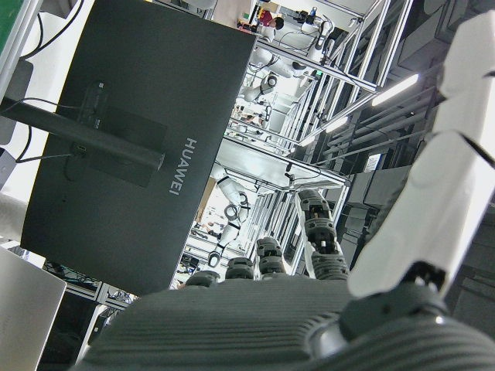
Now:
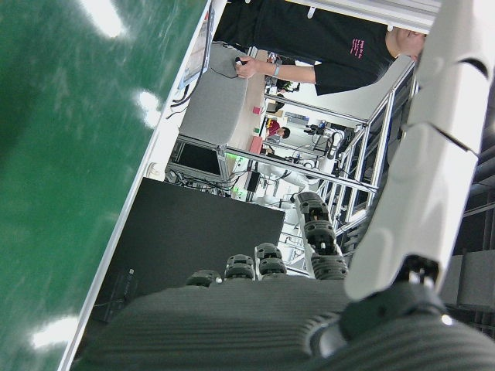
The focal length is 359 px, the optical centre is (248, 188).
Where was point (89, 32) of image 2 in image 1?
out of view
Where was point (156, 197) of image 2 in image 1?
[126, 15]
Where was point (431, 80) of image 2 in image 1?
moved
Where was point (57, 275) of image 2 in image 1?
out of view
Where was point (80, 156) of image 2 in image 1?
out of view
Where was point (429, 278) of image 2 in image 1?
on the gripper
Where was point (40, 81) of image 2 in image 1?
out of view
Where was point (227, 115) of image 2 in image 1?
out of view
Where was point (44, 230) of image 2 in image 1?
out of view
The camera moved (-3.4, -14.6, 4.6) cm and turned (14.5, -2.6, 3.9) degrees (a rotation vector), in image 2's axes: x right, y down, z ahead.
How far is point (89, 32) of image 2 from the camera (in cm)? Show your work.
Same point in image 1: out of view, so can't triangulate
Estimated depth ≈ 14.7 cm
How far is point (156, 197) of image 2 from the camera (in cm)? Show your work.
Same point in image 1: (126, 15)
Lens distortion: small
With the camera's turn undone = (126, 15) rotated by (-14.5, 2.6, -3.9) degrees = (145, 125)
Parallax in y = 125 - 197 = -72 px
Pixels from centre = 125 - 188 = -63 px
Depth = (focal length · move down - pixels from centre · move ahead) / parallax = (359 · (-14.6) - (-63) · 4.6) / (-72) = (-5241.4 - (-289.8)) / (-72) = -4951.6 / (-72) = 68.8 cm
